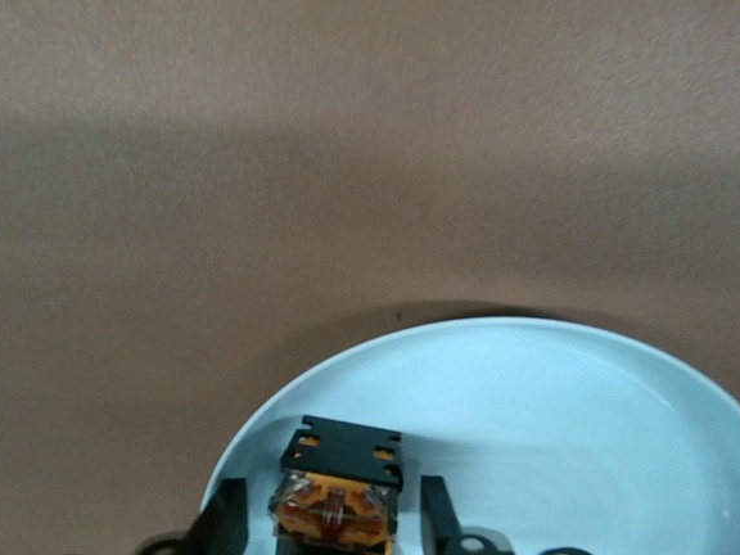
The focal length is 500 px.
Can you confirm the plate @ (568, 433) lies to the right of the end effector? Yes
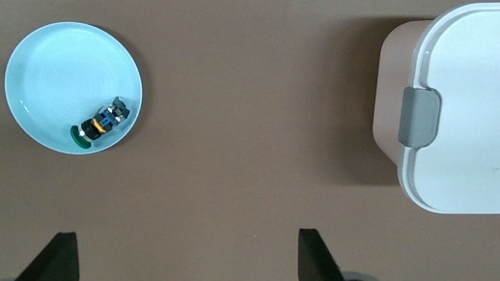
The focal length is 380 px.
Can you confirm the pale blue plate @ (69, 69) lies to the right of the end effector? No
